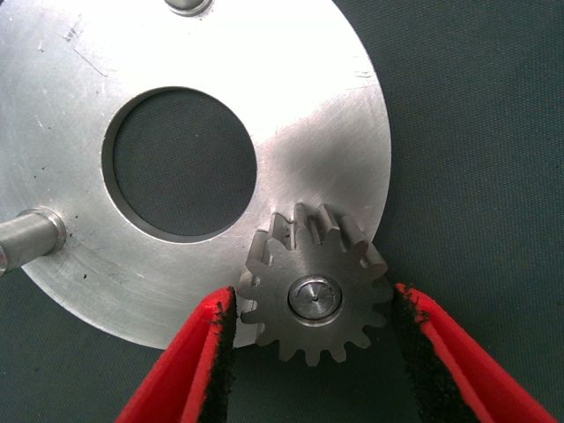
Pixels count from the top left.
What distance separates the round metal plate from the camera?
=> roughly 10.4 cm
